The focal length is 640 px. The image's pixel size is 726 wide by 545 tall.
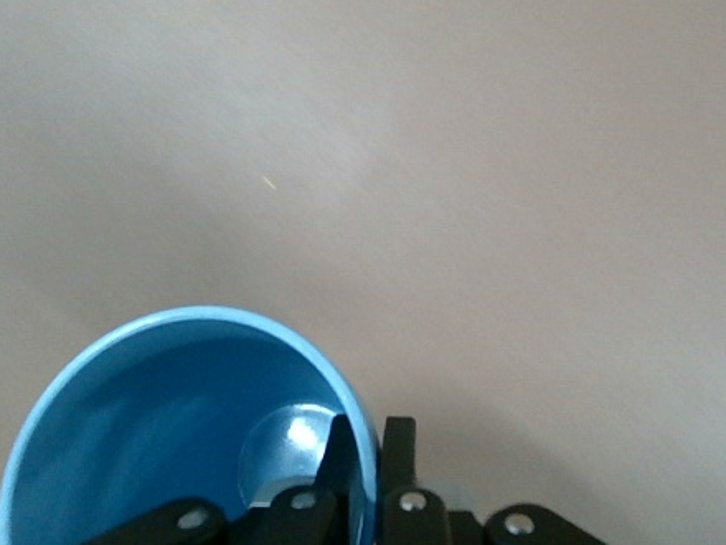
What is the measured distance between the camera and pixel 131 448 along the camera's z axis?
0.605 feet

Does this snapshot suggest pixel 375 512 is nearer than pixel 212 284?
Yes

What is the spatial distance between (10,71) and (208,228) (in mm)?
136

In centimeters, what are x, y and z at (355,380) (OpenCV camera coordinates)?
(-0.3, 5.1, 30.7)

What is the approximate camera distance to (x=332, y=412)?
9.12 inches

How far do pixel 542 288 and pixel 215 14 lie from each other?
0.692 feet

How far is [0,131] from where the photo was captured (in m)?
0.339

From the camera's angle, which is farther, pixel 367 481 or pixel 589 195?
pixel 589 195

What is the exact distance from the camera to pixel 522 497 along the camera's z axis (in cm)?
29.3

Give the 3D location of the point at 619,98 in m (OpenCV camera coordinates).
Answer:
(0.121, -0.082, 0.288)

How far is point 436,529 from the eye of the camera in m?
0.112

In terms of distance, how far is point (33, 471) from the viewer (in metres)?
0.157

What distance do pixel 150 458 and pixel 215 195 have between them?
158mm

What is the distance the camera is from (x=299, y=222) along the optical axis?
0.312 meters

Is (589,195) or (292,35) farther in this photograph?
(292,35)

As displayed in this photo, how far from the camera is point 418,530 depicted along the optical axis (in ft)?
0.366

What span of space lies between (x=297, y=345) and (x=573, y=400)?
0.608 feet

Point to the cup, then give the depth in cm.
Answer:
(162, 448), 19.4 cm
